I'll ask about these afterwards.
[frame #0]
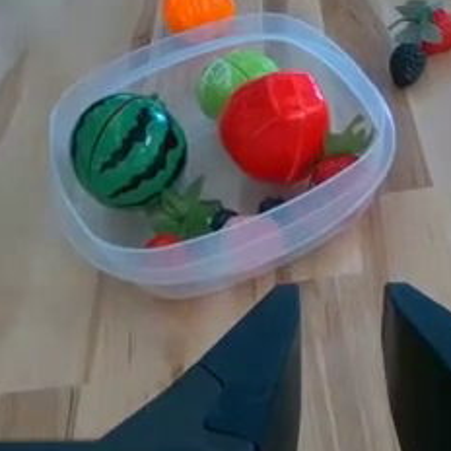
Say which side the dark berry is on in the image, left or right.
right

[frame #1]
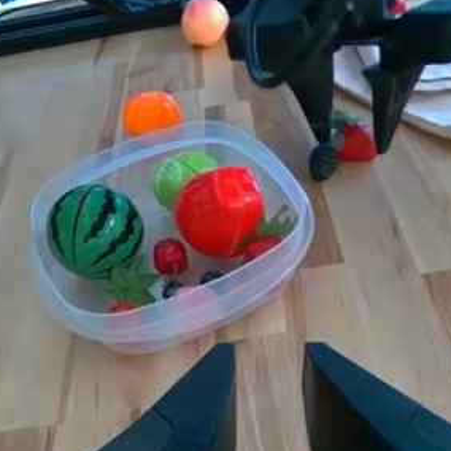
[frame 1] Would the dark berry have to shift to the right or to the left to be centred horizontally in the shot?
left

